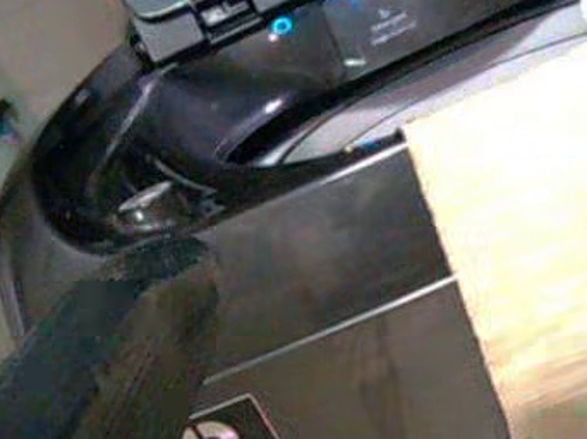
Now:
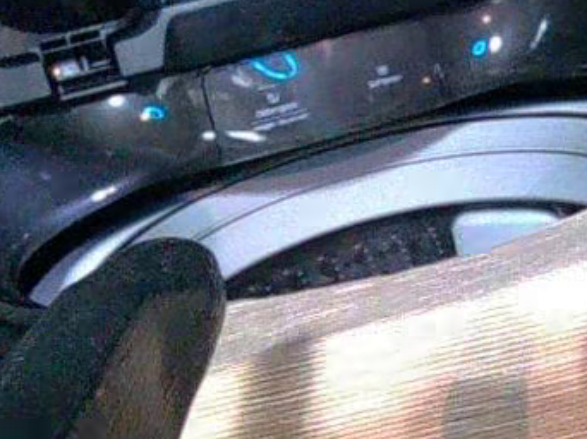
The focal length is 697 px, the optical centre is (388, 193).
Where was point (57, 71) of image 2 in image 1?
[206, 17]
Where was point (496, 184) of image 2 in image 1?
out of view
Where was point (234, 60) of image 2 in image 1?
out of view
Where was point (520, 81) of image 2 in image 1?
out of view
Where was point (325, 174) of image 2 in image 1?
[433, 80]
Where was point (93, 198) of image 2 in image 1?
[253, 120]
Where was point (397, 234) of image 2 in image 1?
hidden
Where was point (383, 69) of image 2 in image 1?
out of view
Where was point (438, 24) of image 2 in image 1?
out of view
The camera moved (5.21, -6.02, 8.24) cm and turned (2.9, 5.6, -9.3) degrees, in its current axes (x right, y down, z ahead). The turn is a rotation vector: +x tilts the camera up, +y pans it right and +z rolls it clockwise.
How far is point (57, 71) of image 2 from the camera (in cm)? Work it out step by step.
Same point in image 1: (206, 17)
Lens distortion: small
Without the rotation = (206, 17) rotated by (-2.9, -5.6, 9.3) degrees = (163, 17)
Parallax in x = 163 - 57 = 106 px
Pixels from centre = 163 - 388 = -225 px
Depth = (focal length * move right - pixels from centre * move ahead) / parallax = (697 * 5.21 - (-225) * 8.24) / 106 = (3631.37 - (-1854)) / 106 = 5485.37 / 106 = 51.7 cm
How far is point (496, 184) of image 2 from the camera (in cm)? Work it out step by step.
Same point in image 1: out of view, so can't triangulate
Depth: about 68.0 cm
